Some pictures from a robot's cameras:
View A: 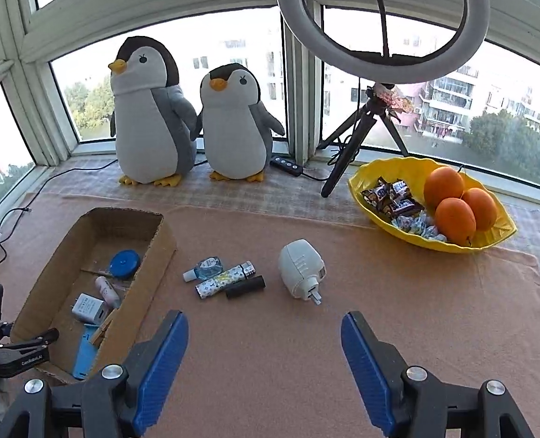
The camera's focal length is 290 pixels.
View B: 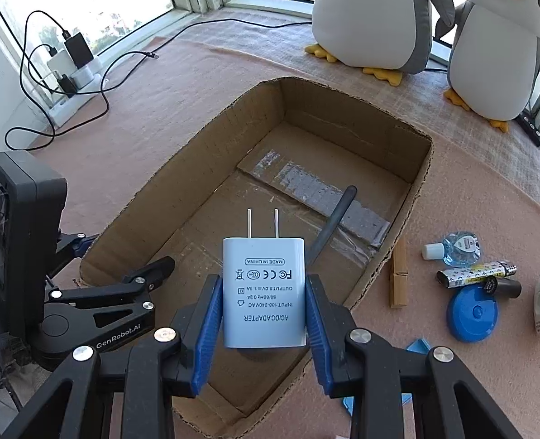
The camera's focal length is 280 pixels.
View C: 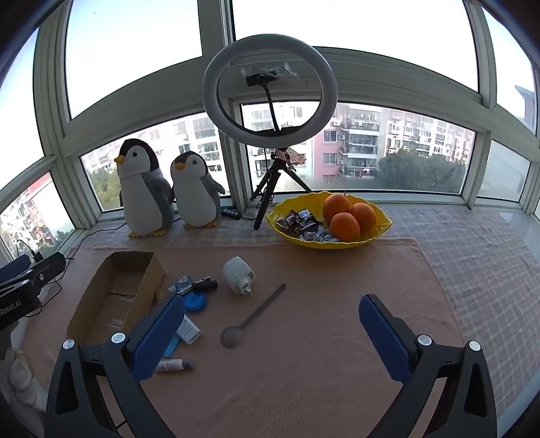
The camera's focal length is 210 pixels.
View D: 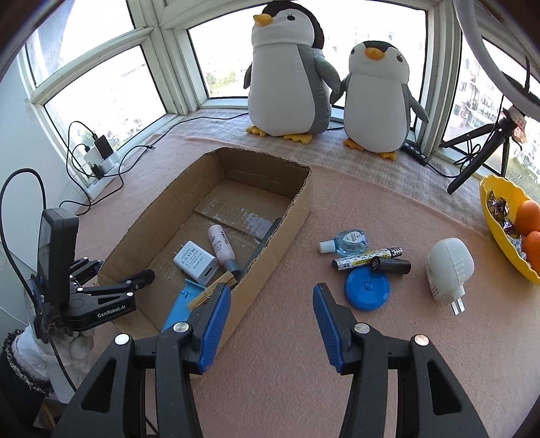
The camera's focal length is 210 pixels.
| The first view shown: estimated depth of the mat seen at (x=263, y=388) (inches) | 10.7 |
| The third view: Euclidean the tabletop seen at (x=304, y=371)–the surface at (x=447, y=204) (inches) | 30.3 |
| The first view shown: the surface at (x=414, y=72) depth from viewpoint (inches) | 12.4 |
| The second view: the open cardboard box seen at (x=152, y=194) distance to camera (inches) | 8.2 |
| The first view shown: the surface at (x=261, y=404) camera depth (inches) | 10.2 |
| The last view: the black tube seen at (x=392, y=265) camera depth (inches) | 7.5 |
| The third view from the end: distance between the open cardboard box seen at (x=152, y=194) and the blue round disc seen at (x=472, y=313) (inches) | 10.9 |
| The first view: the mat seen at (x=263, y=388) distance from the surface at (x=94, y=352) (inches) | 8.5 |
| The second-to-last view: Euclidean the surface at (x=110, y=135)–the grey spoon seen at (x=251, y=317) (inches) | 26.6 |
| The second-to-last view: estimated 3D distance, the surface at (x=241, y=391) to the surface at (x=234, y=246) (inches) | 13.2 |
